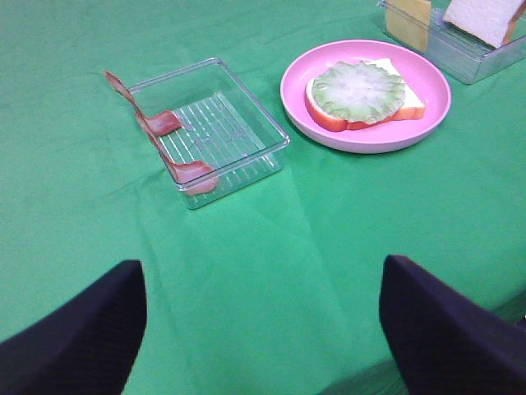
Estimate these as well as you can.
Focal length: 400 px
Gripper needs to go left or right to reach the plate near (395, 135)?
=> Right!
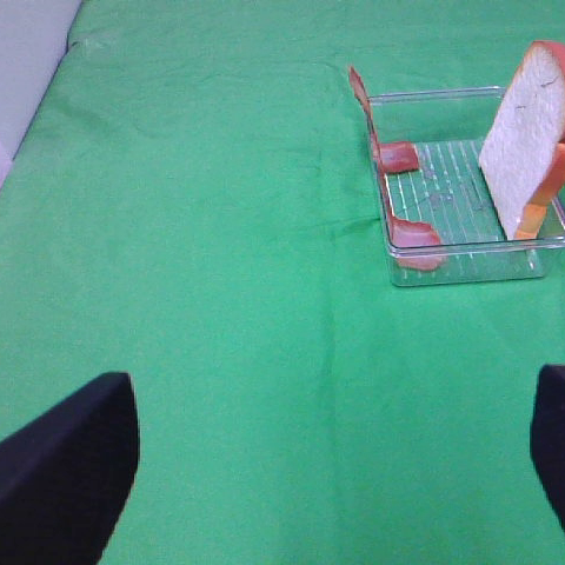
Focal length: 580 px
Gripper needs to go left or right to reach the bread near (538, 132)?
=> Right!
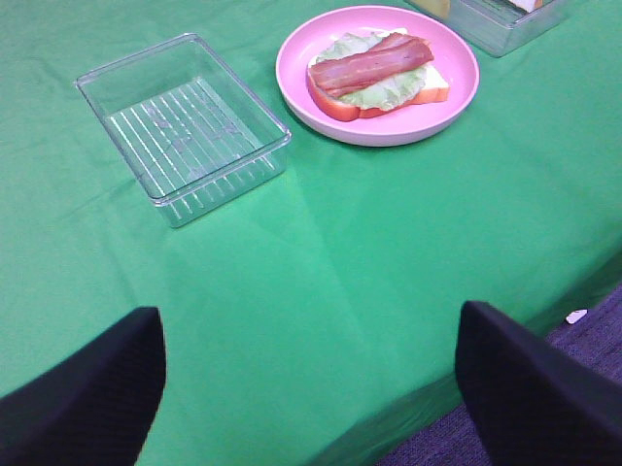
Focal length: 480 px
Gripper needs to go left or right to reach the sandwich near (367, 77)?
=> Right!
